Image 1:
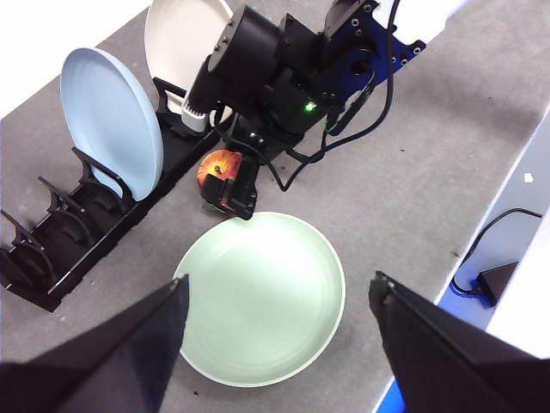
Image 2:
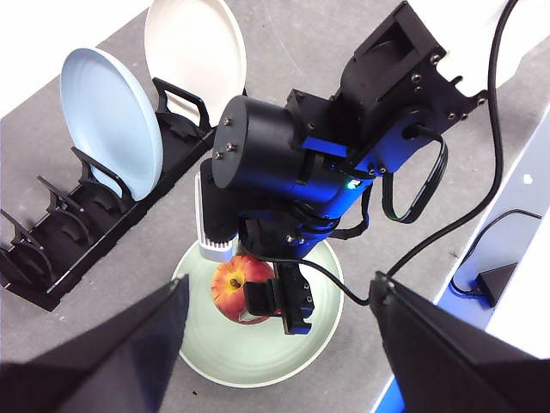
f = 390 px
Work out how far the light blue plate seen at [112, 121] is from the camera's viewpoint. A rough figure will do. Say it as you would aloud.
Twenty-one inches
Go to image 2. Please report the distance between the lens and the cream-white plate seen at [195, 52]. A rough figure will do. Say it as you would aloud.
Twenty-three inches
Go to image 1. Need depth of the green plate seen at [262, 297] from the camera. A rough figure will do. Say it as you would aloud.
Eighteen inches
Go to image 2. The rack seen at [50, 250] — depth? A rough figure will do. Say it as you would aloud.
Twenty-one inches
